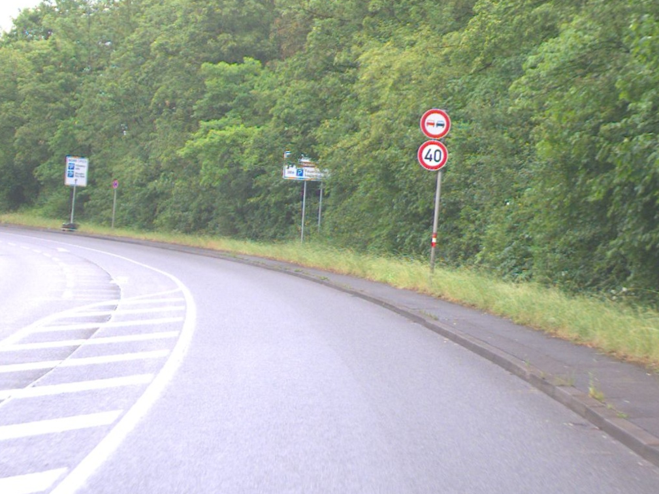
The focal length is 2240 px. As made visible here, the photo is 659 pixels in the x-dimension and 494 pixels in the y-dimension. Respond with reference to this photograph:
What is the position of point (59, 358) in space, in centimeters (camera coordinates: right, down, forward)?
(-288, 119, 2400)

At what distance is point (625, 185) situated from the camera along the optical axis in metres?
31.7

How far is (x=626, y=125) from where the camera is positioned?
30218 mm

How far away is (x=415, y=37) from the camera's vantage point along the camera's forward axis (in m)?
66.1

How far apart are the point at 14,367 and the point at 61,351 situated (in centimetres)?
251

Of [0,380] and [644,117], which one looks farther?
[644,117]

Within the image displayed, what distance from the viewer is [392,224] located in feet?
224

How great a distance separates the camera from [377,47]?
212ft

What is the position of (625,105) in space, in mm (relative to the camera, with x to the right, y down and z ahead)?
(4328, -2058, 32629)

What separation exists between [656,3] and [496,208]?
53.2 ft

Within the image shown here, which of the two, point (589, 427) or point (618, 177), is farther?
point (618, 177)

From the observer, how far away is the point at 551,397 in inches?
781

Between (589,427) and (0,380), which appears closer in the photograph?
(589,427)

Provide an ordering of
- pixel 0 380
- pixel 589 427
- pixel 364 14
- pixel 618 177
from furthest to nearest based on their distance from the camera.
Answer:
pixel 364 14, pixel 618 177, pixel 0 380, pixel 589 427

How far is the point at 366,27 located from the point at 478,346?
150 feet

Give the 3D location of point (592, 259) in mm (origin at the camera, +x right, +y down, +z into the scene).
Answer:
(4707, 225, 39865)

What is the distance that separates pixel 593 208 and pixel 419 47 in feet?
87.5

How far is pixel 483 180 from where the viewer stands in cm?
5080

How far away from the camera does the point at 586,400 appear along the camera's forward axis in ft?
61.9

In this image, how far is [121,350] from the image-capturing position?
2569 cm

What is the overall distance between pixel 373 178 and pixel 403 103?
1061cm

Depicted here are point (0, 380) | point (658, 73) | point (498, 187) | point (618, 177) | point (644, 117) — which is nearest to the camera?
point (0, 380)

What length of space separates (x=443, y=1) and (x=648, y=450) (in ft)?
165
